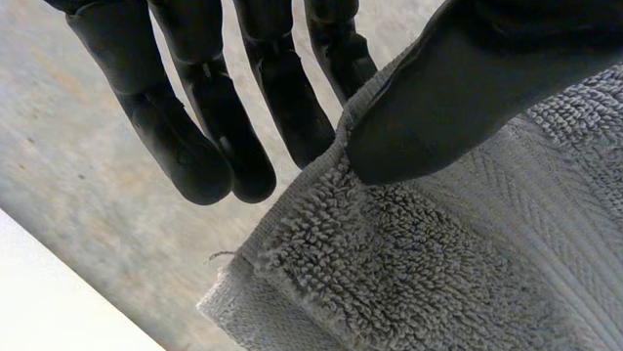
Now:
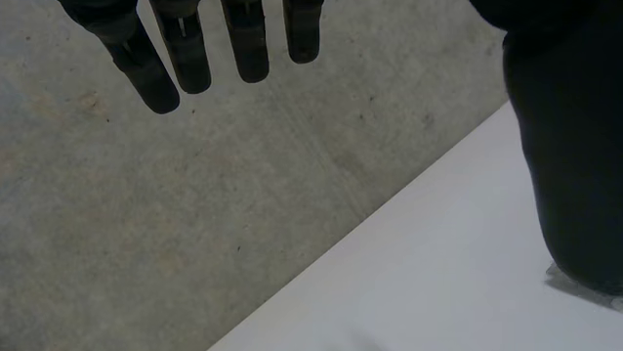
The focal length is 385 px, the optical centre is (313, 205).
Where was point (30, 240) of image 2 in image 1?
[164, 242]
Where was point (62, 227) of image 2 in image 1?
[186, 229]
